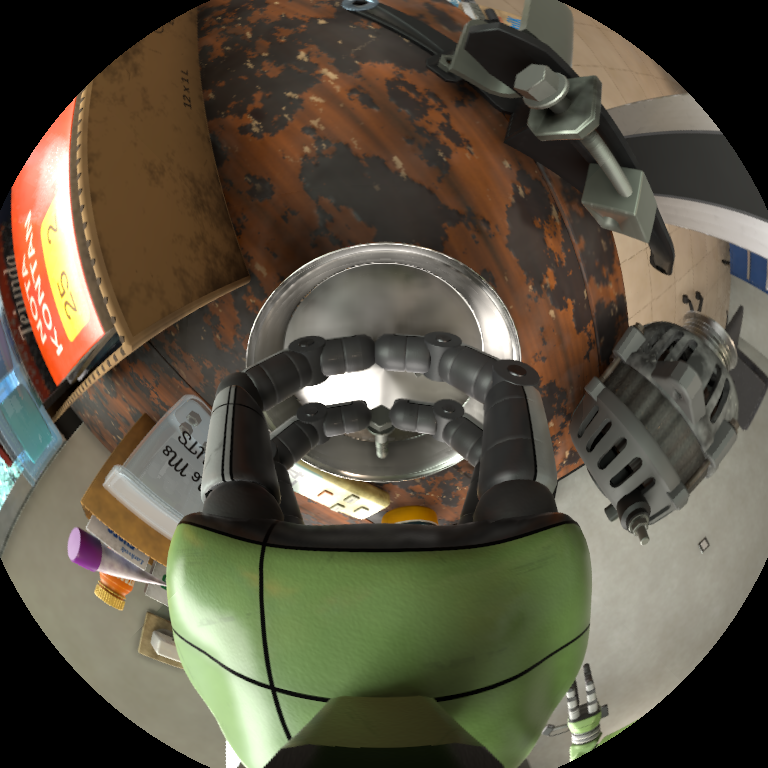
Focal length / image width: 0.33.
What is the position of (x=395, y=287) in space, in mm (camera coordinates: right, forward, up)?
(6, 128, 51)

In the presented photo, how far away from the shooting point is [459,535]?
1.34 inches

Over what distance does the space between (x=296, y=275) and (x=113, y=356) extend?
80 mm

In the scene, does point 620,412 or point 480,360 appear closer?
point 480,360

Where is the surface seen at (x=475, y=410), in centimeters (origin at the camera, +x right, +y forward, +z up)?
(6.1, 16.2, -1.8)

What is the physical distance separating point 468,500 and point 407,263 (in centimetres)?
11.1

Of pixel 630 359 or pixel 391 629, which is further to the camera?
pixel 630 359

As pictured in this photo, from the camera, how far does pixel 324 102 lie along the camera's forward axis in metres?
0.07

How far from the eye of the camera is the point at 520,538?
3.0 centimetres

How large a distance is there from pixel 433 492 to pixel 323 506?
12.7 centimetres

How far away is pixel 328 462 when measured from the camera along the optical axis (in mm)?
166

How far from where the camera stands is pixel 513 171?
9.7 cm

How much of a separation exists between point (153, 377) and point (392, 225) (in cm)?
23.7

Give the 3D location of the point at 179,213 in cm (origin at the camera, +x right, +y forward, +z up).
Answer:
(-9.0, 6.7, 7.5)

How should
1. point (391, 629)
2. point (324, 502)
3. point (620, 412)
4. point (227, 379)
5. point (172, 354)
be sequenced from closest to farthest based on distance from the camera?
point (391, 629) < point (227, 379) < point (620, 412) < point (172, 354) < point (324, 502)

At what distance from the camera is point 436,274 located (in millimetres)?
123

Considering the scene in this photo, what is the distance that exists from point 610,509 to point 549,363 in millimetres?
141

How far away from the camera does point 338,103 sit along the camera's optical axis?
0.247ft

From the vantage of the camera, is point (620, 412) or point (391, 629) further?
point (620, 412)

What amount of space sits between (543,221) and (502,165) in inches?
1.69

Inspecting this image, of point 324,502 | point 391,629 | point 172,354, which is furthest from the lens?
point 324,502

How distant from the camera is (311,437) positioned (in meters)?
0.11

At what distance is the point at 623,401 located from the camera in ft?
0.37
